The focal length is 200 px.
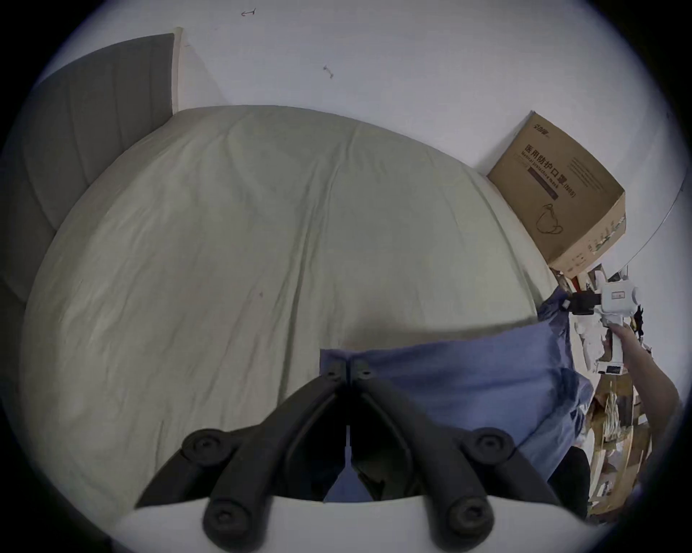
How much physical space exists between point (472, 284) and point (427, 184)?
0.289 m

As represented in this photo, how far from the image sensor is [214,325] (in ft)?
0.540

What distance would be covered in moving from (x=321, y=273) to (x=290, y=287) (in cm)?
3.9

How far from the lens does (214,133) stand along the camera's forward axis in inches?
13.74

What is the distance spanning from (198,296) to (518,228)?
3.069 feet

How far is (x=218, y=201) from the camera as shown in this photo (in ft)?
0.792

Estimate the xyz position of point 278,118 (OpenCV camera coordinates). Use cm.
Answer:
(-20.2, -47.6, 46.9)

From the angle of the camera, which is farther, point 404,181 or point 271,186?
point 404,181

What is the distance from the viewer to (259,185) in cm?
27.8

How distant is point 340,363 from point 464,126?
1.040 m

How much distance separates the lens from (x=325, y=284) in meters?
0.223

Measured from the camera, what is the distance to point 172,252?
0.184 m

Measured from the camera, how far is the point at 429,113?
2.014 feet

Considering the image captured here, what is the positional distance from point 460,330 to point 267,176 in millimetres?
374

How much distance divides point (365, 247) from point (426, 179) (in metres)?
0.349

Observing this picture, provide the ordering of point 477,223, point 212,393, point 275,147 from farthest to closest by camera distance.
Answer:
point 477,223 > point 275,147 > point 212,393

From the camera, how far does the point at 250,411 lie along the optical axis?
0.449 ft

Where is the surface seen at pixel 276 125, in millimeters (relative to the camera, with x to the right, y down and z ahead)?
(-187, -408, 431)

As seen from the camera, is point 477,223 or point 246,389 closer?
point 246,389

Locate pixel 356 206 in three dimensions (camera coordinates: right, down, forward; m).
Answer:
(0.016, -0.114, 0.312)

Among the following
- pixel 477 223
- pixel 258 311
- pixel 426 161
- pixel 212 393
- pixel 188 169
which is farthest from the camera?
pixel 426 161

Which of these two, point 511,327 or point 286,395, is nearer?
point 286,395

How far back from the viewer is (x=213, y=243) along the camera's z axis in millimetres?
208
